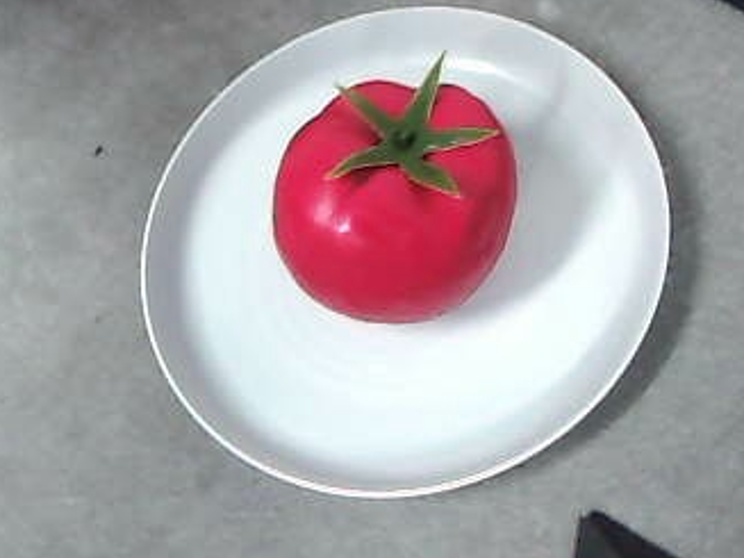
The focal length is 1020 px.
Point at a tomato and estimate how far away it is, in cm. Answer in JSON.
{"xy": [394, 185], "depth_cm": 31.2}
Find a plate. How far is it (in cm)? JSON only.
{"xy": [340, 406], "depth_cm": 35.9}
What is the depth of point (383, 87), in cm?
33.7
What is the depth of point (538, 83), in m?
0.373
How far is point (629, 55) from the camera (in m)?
0.373
